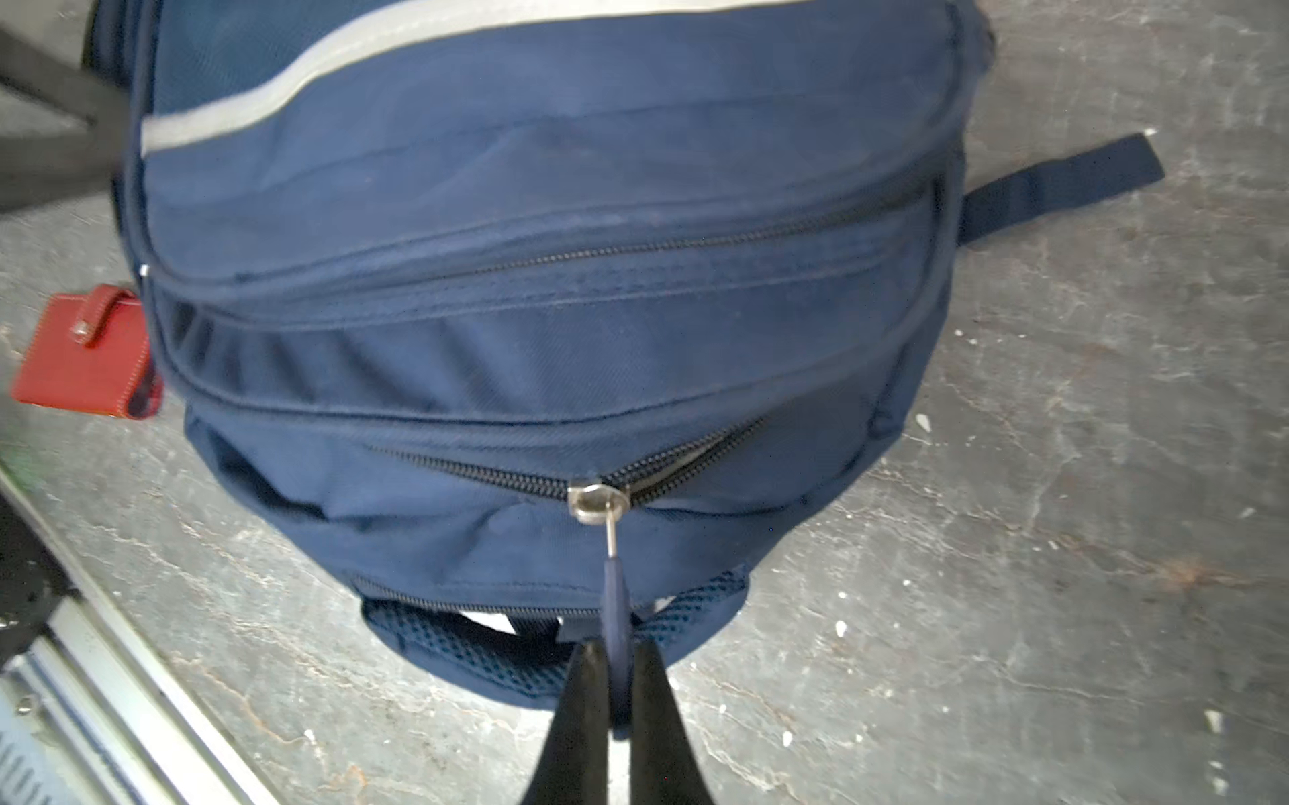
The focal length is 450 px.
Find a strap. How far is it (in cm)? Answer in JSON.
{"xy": [1089, 177], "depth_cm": 22.5}
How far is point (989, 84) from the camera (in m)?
0.24
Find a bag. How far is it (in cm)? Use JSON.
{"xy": [526, 249], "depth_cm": 10.2}
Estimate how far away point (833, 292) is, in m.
0.11
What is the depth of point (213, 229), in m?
0.13
